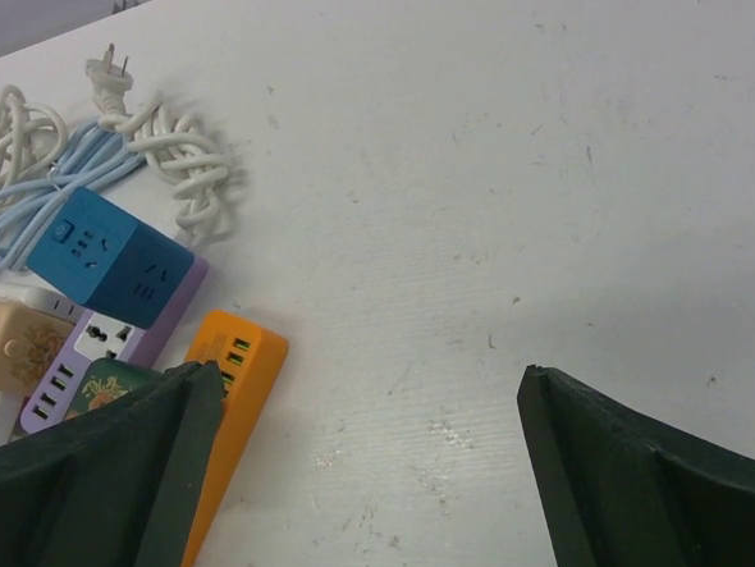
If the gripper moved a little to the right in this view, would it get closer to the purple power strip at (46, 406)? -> No.
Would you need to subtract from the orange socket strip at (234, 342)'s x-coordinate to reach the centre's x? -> No.
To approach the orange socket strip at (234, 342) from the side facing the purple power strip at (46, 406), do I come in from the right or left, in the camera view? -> Left.
